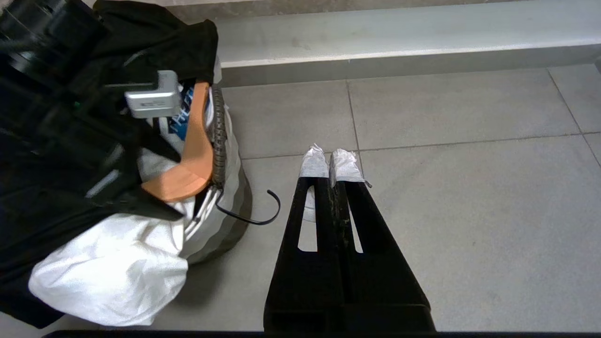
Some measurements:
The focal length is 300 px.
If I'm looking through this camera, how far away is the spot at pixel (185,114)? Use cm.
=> 40.1 cm
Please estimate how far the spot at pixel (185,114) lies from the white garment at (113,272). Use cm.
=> 20.4 cm
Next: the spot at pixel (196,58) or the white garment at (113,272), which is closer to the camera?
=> the white garment at (113,272)
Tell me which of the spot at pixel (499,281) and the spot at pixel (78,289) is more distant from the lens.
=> the spot at pixel (499,281)
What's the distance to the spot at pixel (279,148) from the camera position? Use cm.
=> 79.3 cm
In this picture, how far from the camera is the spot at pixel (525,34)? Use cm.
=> 79.4 cm
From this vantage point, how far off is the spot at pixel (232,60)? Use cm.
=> 80.9 cm
